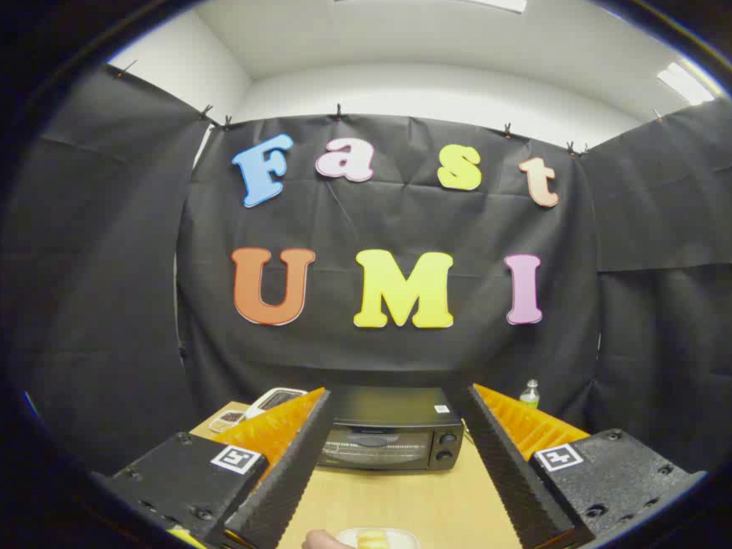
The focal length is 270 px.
| closest to lens, the toaster oven at column 392, row 438 or point column 263, row 102 | The toaster oven at column 392, row 438. |
| point column 213, row 359 to the toaster oven at column 392, row 438 dist | 78 cm. |
| camera range to point column 213, row 359 | 90 cm. |
| point column 440, row 332 observed depth | 91 cm. |
| point column 630, row 280 distance to camera | 72 cm. |
| further back: point column 467, row 271 or point column 428, row 417 | Point column 467, row 271. |
